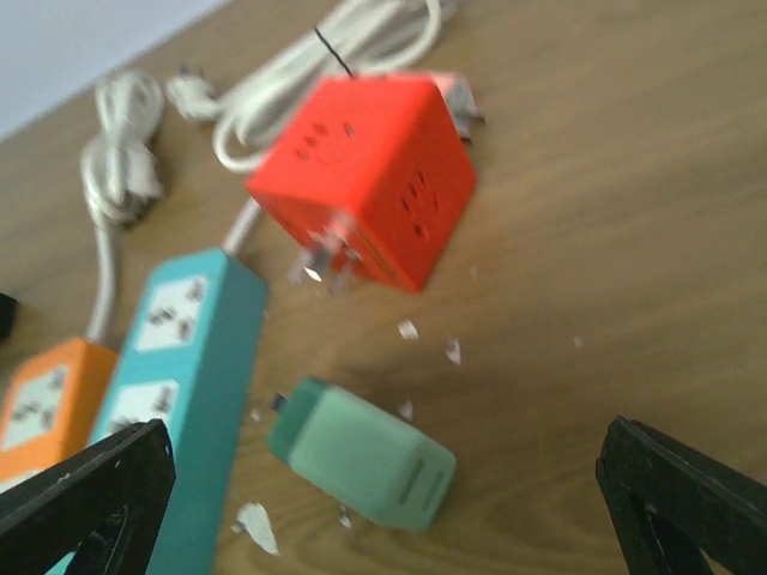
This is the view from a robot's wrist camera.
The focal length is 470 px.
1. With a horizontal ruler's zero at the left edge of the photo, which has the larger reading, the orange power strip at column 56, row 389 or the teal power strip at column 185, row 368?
the teal power strip
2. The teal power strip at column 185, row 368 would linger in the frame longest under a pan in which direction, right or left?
left
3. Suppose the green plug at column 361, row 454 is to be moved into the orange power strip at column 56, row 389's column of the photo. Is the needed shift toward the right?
no
